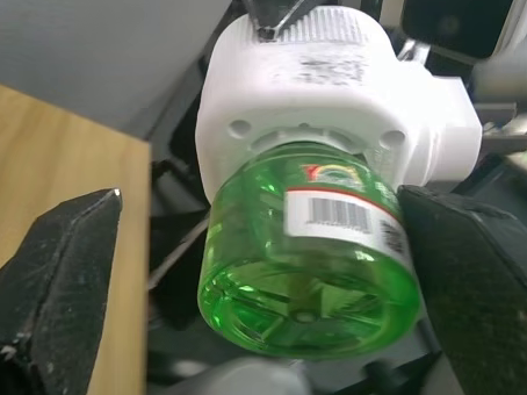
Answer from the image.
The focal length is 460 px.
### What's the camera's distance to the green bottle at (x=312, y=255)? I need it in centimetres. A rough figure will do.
8 centimetres

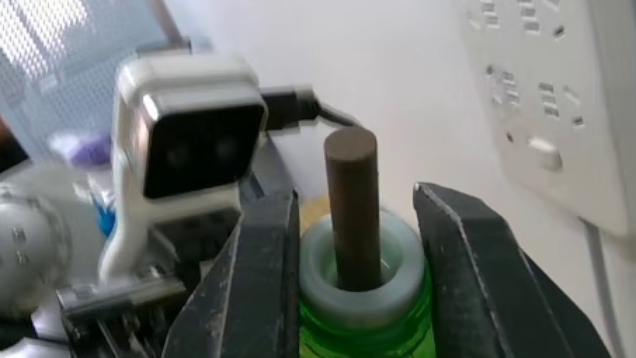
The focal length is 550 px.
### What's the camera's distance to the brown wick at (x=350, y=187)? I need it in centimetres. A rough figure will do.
8 centimetres

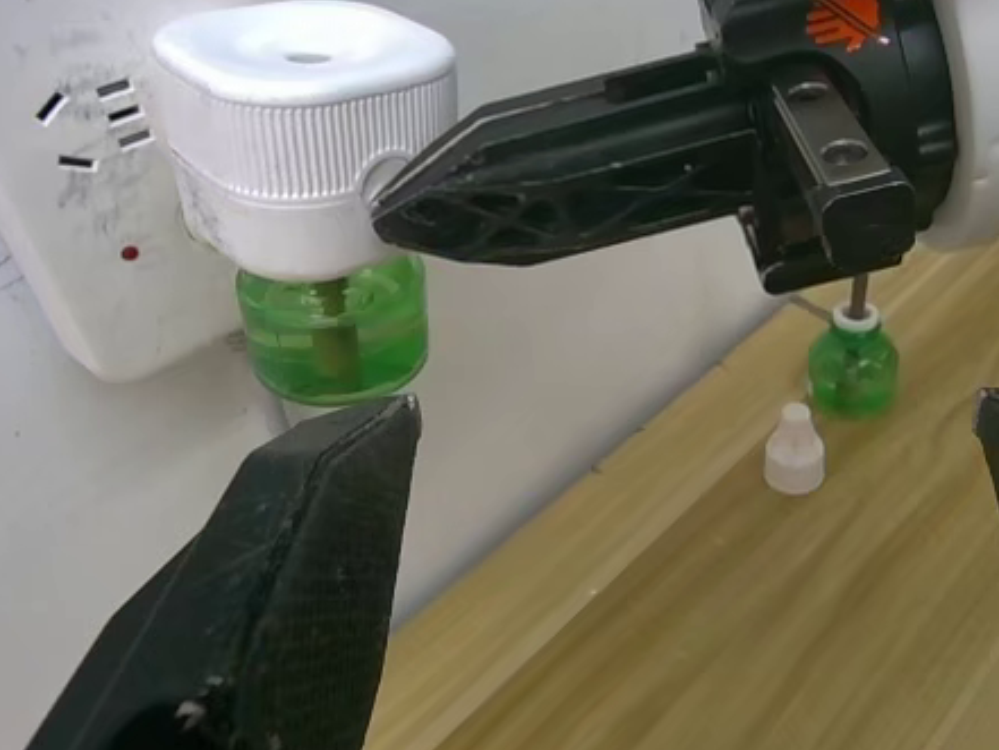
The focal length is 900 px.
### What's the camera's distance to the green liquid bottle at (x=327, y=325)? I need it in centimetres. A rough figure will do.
21 centimetres

